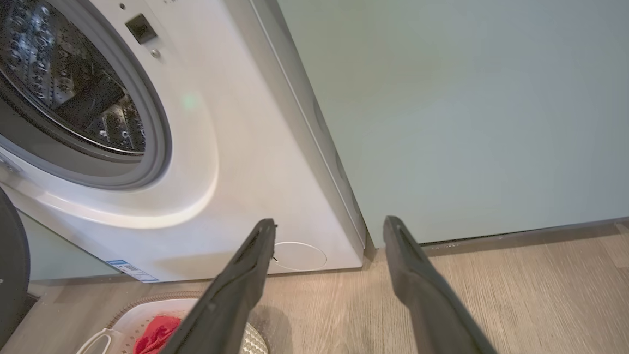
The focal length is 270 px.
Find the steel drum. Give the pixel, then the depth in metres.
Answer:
[60, 68], 0.529 metres

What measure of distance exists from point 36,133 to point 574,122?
2.421ft

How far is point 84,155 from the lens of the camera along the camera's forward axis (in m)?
0.454

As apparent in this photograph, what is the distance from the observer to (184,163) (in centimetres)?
38.1

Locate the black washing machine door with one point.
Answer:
(0,269)

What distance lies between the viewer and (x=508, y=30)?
206 mm

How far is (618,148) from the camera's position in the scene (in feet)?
0.877

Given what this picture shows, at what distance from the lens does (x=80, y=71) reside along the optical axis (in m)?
0.560

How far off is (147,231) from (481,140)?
55.4cm

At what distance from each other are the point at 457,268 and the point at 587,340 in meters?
0.190

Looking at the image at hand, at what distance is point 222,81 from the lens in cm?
26.1

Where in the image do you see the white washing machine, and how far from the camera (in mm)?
(240, 149), 321 mm

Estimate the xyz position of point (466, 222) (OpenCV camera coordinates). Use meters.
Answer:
(0.225, 0.068, 0.382)

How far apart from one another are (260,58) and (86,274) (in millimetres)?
866

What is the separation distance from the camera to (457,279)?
1.463 feet

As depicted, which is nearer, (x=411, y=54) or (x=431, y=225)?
(x=411, y=54)

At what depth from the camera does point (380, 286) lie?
48.7 centimetres

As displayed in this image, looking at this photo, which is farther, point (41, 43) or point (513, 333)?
point (41, 43)

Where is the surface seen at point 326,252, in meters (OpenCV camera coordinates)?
(0.022, 0.135, 0.472)
